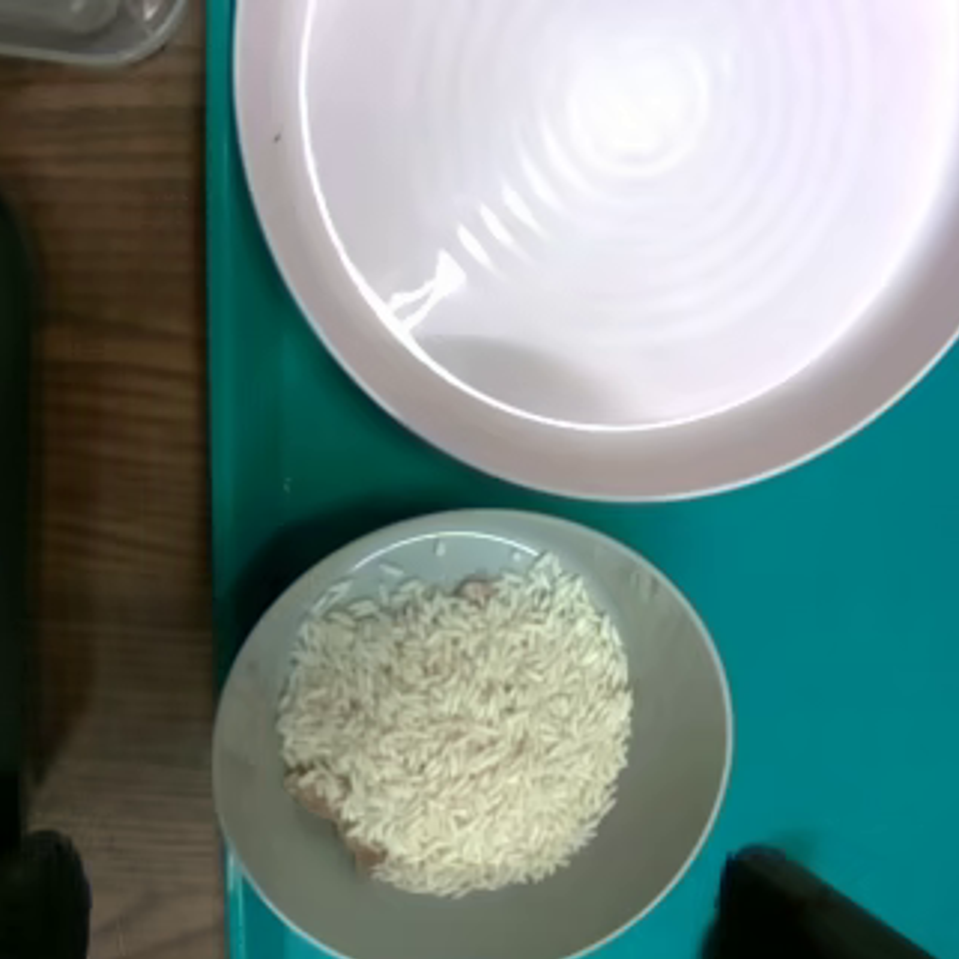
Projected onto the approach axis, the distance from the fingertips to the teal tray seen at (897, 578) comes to 0.169 m.
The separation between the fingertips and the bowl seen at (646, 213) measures 0.189 m.
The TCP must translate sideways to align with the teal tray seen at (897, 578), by 0.139 m to the right.
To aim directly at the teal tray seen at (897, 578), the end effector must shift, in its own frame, down.
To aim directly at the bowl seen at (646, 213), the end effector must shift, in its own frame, up.
